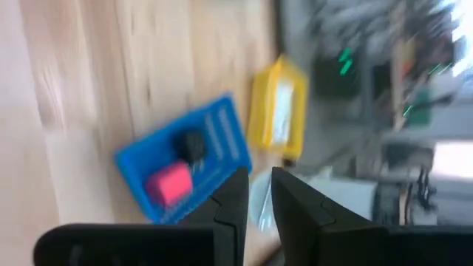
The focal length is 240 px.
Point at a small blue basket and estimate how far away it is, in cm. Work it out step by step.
Location: (148, 155)
Opposite edges: (133, 194), (242, 136)
Size in pixels = sqrt((242 - 133)^2 + (194 - 136)^2) = 123 px
Actual size: about 14.2 cm
Distance = focal length * actual size / size in pixels = 240 * 14.2 / 123 = 27.7 cm
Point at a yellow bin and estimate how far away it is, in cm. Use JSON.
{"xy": [276, 125], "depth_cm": 40.3}
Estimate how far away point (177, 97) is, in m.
0.29
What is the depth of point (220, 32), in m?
0.34
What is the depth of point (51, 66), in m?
0.19
